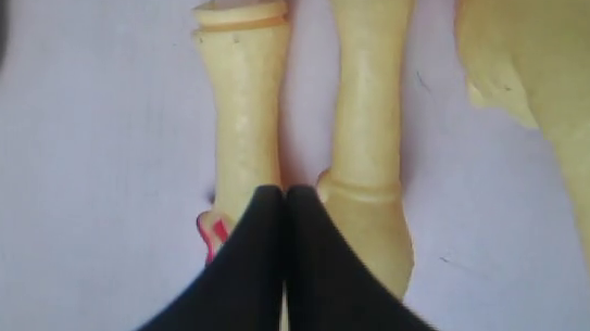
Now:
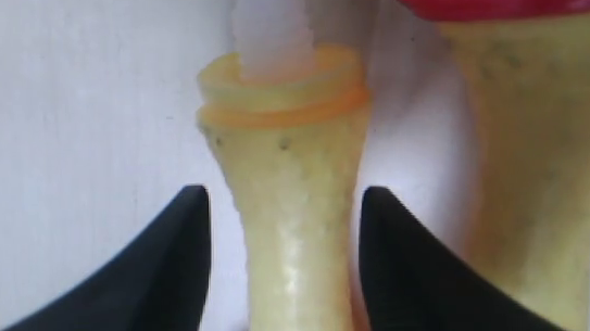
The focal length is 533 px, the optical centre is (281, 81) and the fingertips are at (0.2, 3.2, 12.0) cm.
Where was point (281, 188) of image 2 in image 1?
[234, 65]
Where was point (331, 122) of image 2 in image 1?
[263, 29]
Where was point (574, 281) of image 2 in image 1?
[384, 113]
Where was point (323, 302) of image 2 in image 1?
[258, 141]
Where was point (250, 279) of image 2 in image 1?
[217, 129]
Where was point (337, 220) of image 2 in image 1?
[267, 91]
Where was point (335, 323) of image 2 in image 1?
[265, 158]
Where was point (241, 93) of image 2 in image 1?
[215, 14]
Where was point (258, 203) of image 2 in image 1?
[221, 76]
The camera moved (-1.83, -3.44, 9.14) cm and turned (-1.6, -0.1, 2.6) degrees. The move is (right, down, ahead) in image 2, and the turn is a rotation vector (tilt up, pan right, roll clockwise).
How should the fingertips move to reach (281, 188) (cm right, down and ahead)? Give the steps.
Match in image 1: (234, 65)
Lens distortion: small
Corrected for the turn = (234, 65) rotated by (1.6, 0.1, -2.6) degrees = (234, 52)
Shift in y = 52 - 188 = -136 px
Pixels from centre = 52 - 81 = -29 px
Depth = (focal length × move down - pixels from centre × move ahead) / shift = (533 × (-3.44) - (-29) × 9.14) / (-136) = (-1833.52 - (-265.06)) / (-136) = -1568.46 / (-136) = 11.5 cm
Right of the camera = (x - centre x) × depth / focal length = (281 - 281) × 11.5 / 533 = 0.0 cm
Down from the camera = (y - centre y) × depth / focal length = (188 - 81) × 11.5 / 533 = 2.3 cm
Offset = (right, down, depth) - fingertips = (0.0, 2.3, 11.5) - (0.2, 3.2, 12.0) = (-0.2, -0.9, -0.5) cm
Between the fingers? yes
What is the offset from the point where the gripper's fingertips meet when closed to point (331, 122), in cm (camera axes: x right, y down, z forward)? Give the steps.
Match in image 1: (263, 29)
Lens distortion: small
Corrected for the turn = (263, 29) rotated by (1.6, 0.1, -2.6) degrees = (261, 15)
Shift in y = 15 - 122 = -107 px
Pixels from centre = 15 - 81 = -66 px
Depth = (focal length × move down - pixels from centre × move ahead) / shift = (533 × (-3.44) - (-66) × 9.14) / (-107) = (-1833.52 - (-603.24)) / (-107) = -1230.28 / (-107) = 11.5 cm
Right of the camera = (x - centre x) × depth / focal length = (331 - 281) × 11.5 / 533 = 1.1 cm
Down from the camera = (y - centre y) × depth / focal length = (122 - 81) × 11.5 / 533 = 0.9 cm
Offset = (right, down, depth) - fingertips = (1.1, 0.9, 11.5) - (0.2, 3.2, 12.0) = (0.9, -2.3, -0.5) cm
Between the fingers? no
